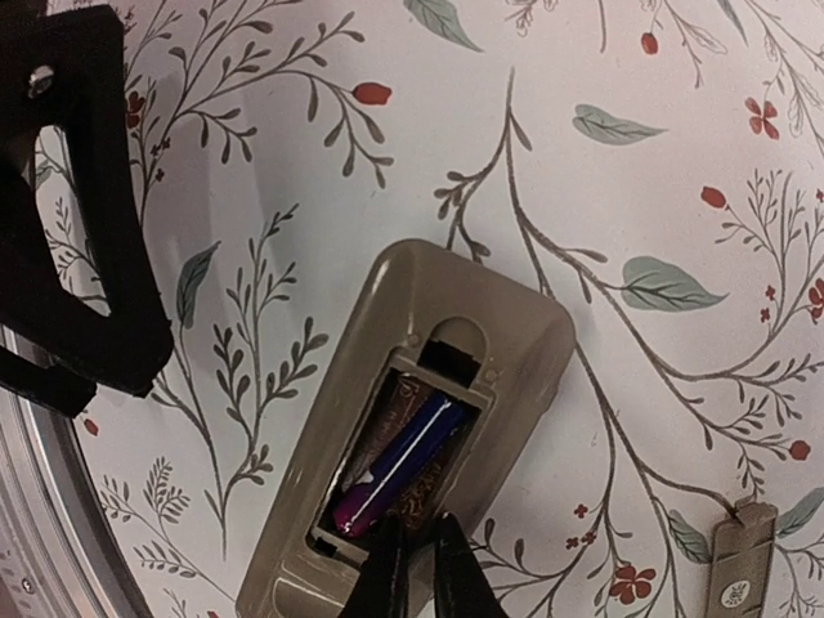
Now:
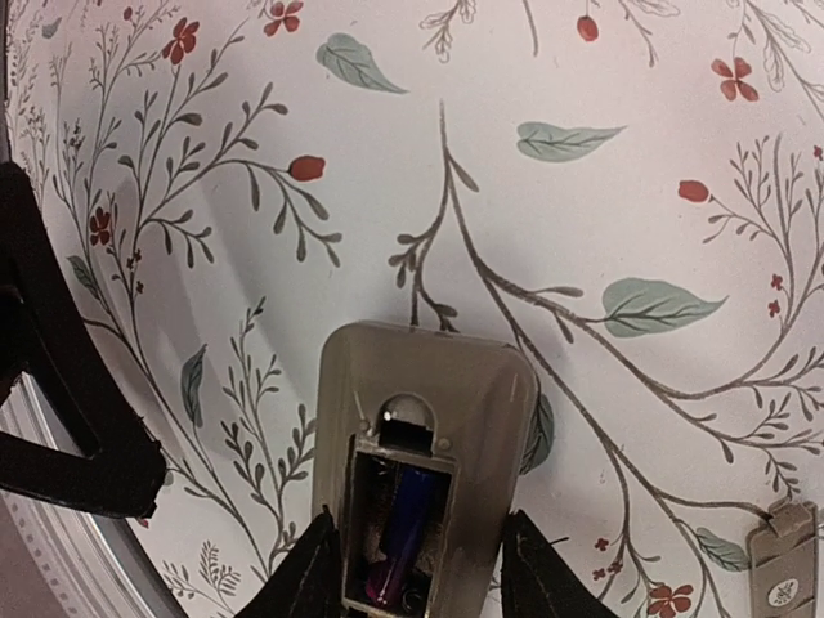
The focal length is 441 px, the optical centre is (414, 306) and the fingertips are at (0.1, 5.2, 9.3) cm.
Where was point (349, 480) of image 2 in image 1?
[371, 397]
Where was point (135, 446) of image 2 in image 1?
[150, 318]
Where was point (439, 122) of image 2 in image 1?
[507, 84]
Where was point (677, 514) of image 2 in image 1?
[655, 491]
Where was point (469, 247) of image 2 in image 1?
[513, 197]
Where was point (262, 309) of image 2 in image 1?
[291, 215]
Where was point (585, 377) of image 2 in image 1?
[595, 337]
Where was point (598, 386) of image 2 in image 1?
[605, 348]
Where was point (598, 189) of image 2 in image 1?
[634, 175]
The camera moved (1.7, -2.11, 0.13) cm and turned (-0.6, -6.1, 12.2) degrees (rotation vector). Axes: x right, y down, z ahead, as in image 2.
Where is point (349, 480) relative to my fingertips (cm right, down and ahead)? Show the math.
Same point in image 1: (371, 397)
Lens distortion: too large to triangulate
Depth ≈ 9.2 cm
Right of the camera ≈ -1.4 cm
Down from the camera ≈ 3.9 cm
Offset = (right, down, depth) - fingertips = (-1.4, 3.9, 9.2) - (0.1, 5.2, 9.3) = (-1.5, -1.3, -0.1) cm
Is that point where the fingertips would close? maybe
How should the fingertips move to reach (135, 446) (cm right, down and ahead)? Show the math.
Same point in image 1: (150, 318)
Lens distortion: too large to triangulate
Depth ≈ 7.8 cm
Right of the camera ≈ -6.0 cm
Down from the camera ≈ 3.0 cm
Offset = (right, down, depth) - fingertips = (-6.0, 3.0, 7.8) - (0.1, 5.2, 9.3) = (-6.1, -2.2, -1.5) cm
Is that point where the fingertips would close? no
